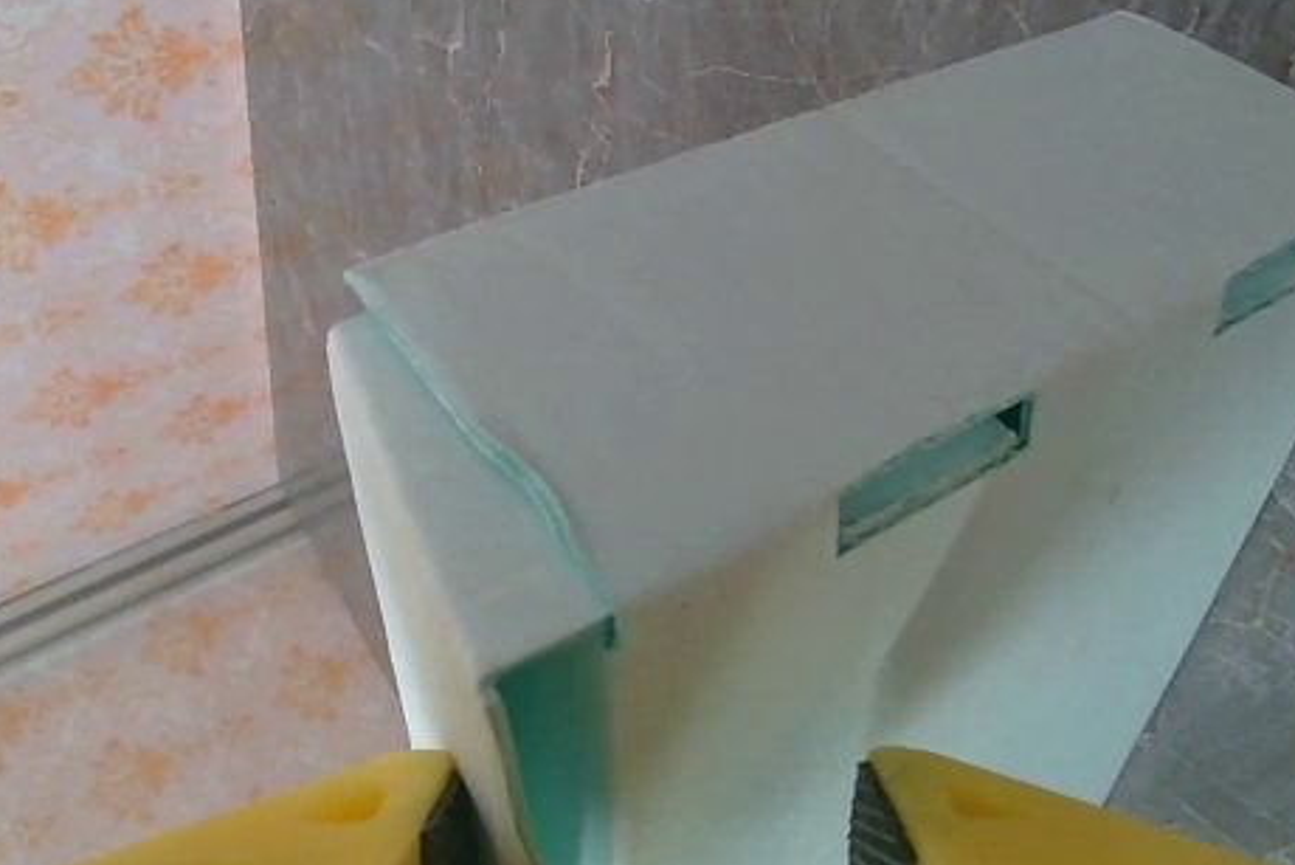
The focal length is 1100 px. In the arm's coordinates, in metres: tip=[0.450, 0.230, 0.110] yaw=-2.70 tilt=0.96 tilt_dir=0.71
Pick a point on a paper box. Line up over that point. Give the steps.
Paper box: at (885, 364)
Spot straight below the gripper: (766, 736)
Offset right in the image ≈ -0.003 m
Offset up in the image ≈ 0.035 m
Image right, in the arm's axes = (cos(yaw), sin(yaw)) = (cos(-2.70), sin(-2.70)) = (-0.904, -0.427)
Image up, in the arm's axes = (-sin(yaw), cos(yaw)) = (0.427, -0.904)
Move = offset right * image right + offset up * image up = -0.003 * (-0.904, -0.427) + 0.035 * (0.427, -0.904) = (0.018, -0.030) m
Target = tip + move = (0.450, 0.230) + (0.018, -0.030) = (0.468, 0.200) m
Distance to move = sqrt(0.018^2 + (-0.030)^2) = 0.035 m
Lined up before moving (within 0.02 m)? 0.035 >= 0.02, so no
